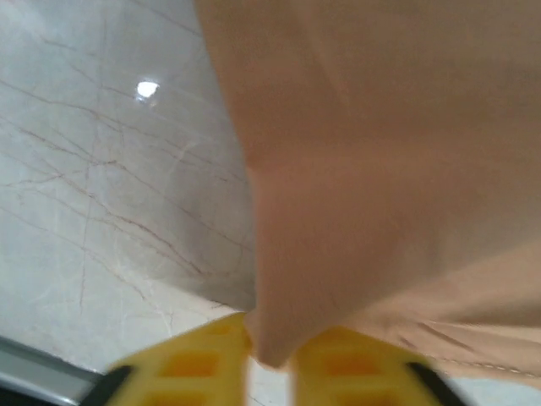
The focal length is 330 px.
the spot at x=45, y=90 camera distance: 6.5 cm.
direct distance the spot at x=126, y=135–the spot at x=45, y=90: 1.7 cm.
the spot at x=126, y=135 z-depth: 6.9 cm.
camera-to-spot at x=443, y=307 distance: 8.4 cm.
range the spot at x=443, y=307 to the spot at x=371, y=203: 3.8 cm.
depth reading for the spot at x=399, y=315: 8.6 cm.
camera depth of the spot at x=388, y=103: 6.2 cm.
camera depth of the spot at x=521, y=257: 7.6 cm.
